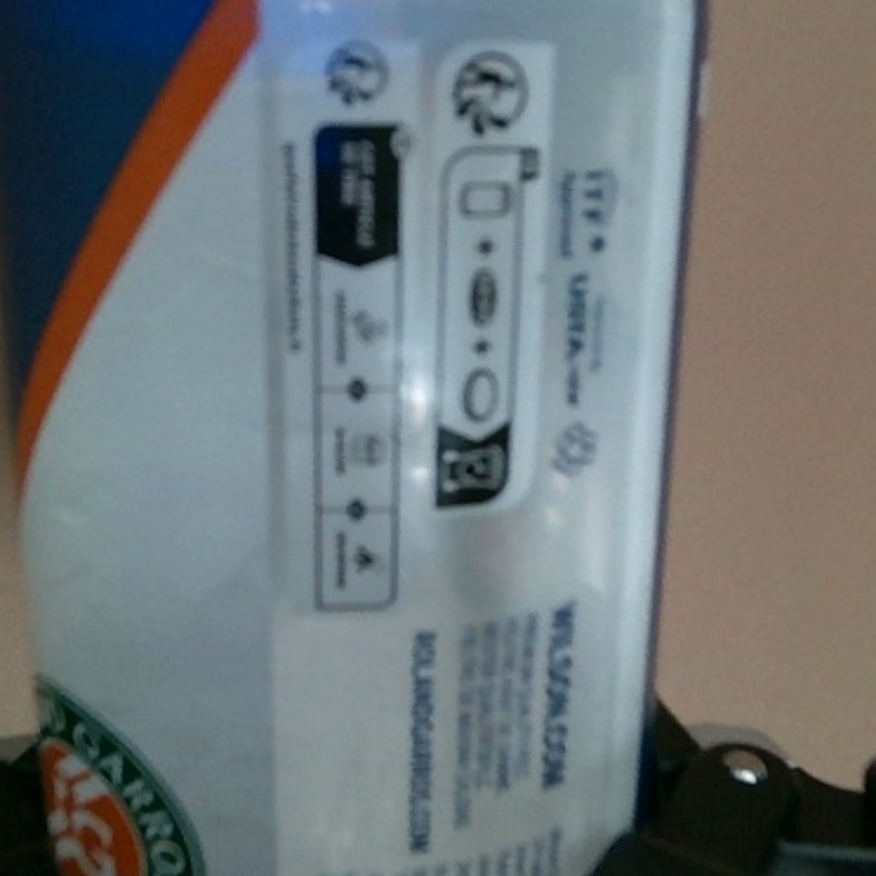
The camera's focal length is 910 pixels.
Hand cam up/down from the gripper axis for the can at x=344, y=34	Up
